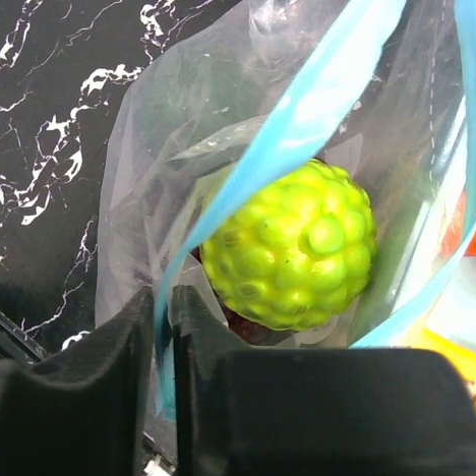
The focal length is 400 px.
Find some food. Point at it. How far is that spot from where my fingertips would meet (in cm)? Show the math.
Where the fingertips would meet: pixel (164, 293), depth ≈ 14.9 cm
Food: pixel (297, 244), depth ≈ 13.8 cm
Ahead = object depth - fingertip depth = 13.8 - 14.9 = -1.1 cm
Right of the fingertips ≈ 4.7 cm
Down from the fingertips ≈ -1.8 cm
Total distance = sqrt(ahead^2 + right^2 + down^2) = sqrt((-1.1)^2 + 4.7^2 + (-1.8)^2) = 5.2 cm
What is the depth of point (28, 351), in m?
0.324
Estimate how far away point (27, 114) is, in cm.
34.4
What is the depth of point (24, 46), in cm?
35.1
